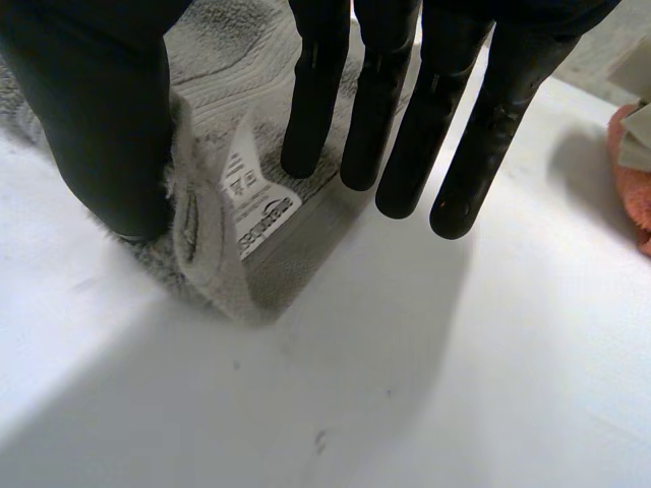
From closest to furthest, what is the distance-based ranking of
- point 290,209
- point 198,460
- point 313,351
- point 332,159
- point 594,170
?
point 198,460, point 313,351, point 290,209, point 332,159, point 594,170

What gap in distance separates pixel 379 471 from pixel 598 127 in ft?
1.394

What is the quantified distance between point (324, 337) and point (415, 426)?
3.3 centimetres

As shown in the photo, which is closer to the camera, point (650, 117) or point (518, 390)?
point (518, 390)

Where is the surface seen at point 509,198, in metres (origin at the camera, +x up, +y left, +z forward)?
(0.022, -0.100, 0.213)

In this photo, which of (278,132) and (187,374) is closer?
(187,374)

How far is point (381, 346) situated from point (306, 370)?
0.084ft

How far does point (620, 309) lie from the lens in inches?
6.70

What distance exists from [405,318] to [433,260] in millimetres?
36

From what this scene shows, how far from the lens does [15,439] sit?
0.076 m

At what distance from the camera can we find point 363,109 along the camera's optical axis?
13.9cm

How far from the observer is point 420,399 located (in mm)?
109

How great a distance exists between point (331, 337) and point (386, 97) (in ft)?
0.269

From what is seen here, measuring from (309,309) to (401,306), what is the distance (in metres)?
0.032

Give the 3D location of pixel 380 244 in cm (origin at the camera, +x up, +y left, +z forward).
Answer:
(-0.1, -2.2, 15.3)

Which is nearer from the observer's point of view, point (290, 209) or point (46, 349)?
point (46, 349)

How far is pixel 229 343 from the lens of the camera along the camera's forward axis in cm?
10.4

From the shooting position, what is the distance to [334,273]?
0.440 ft

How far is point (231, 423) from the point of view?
9.0cm

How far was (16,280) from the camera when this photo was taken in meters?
0.098

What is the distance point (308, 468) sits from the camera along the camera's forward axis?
88 mm

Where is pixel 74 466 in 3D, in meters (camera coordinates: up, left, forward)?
(-0.043, 0.047, 0.075)

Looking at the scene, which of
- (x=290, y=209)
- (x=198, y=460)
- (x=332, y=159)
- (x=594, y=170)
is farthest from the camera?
(x=594, y=170)
